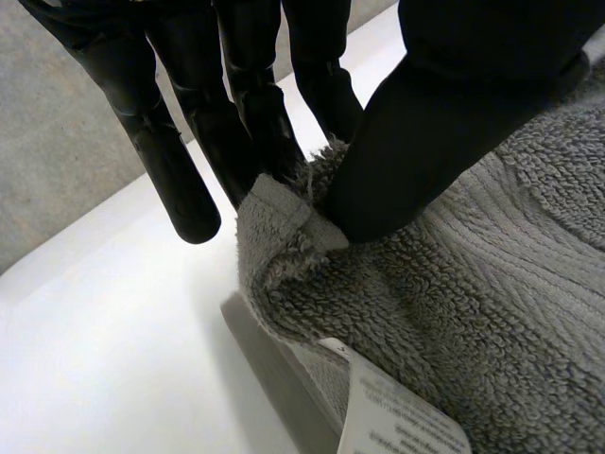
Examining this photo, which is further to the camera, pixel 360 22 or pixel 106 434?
pixel 360 22

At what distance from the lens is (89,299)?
320 mm

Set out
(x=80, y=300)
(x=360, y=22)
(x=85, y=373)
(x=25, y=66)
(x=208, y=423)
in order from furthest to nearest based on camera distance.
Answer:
1. (x=360, y=22)
2. (x=25, y=66)
3. (x=80, y=300)
4. (x=85, y=373)
5. (x=208, y=423)

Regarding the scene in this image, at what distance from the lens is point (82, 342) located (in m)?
0.273

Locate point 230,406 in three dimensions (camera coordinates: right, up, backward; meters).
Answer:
(-0.035, -0.083, -0.174)

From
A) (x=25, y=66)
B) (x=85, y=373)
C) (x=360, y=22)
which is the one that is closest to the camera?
(x=85, y=373)

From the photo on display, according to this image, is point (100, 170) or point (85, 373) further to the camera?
point (100, 170)

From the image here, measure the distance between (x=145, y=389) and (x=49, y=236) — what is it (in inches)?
16.41

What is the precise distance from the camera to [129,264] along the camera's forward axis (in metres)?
0.336

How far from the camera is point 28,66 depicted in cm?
44.5

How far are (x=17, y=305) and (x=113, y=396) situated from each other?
0.258 meters

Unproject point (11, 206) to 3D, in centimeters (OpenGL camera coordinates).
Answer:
(-38.6, 3.1, -48.7)

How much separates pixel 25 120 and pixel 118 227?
196 mm

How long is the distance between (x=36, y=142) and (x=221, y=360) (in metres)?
0.448

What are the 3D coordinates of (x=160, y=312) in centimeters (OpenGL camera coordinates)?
(-10.0, -5.7, -25.8)

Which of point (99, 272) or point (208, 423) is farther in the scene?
point (99, 272)

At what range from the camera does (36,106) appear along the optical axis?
0.462 m

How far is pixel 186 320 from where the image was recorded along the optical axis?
23.9 centimetres

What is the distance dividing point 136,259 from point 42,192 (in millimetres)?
269

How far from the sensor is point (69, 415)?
0.221 meters

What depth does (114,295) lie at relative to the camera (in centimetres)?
30.4

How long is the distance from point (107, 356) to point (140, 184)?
31.4 centimetres

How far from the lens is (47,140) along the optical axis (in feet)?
1.574
